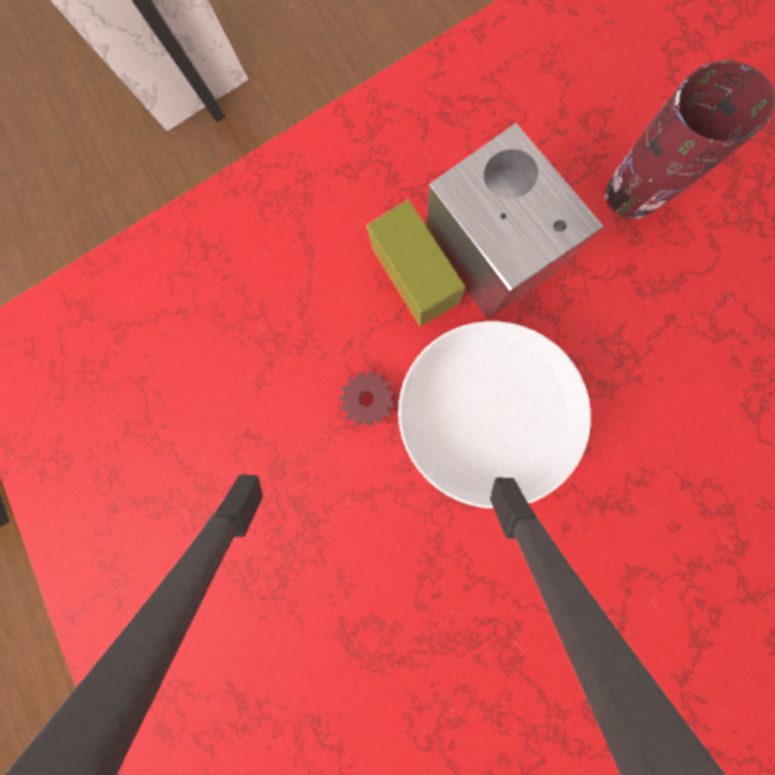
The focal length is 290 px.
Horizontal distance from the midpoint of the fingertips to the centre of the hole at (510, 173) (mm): 187
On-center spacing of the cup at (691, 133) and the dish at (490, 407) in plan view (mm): 208
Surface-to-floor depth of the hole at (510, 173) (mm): 15
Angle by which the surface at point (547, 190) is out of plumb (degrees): 90
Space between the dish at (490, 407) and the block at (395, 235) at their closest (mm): 20
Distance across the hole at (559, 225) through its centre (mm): 8
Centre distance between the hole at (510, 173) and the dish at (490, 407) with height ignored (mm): 147
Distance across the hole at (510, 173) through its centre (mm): 33
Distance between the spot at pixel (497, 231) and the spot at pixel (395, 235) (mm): 70
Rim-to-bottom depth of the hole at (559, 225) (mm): 6
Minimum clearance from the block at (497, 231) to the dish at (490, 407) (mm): 11
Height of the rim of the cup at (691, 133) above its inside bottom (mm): 59
